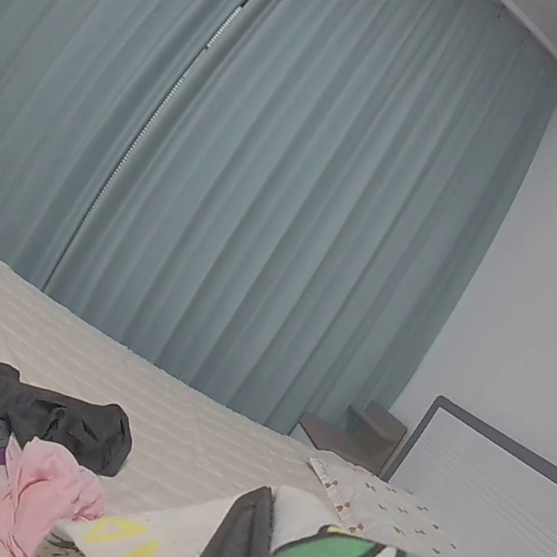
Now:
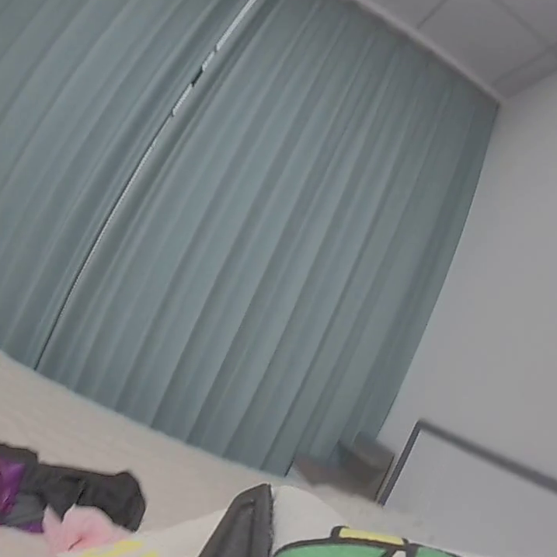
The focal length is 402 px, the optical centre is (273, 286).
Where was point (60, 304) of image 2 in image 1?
[75, 222]
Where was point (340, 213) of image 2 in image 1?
[386, 161]
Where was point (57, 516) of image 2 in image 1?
[19, 446]
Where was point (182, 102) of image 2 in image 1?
[228, 24]
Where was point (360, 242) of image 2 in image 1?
[403, 196]
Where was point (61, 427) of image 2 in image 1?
[54, 350]
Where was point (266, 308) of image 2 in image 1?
[294, 251]
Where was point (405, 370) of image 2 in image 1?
[431, 339]
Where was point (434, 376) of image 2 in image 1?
[463, 350]
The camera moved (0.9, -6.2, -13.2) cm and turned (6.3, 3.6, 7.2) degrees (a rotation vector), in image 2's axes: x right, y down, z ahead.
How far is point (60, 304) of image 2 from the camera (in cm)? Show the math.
Same point in image 1: (75, 222)
Lens distortion: too large to triangulate
Estimated depth ~ 163.1 cm
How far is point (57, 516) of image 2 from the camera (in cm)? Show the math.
Same point in image 1: (19, 446)
Lens distortion: too large to triangulate
Estimated depth ~ 59.3 cm
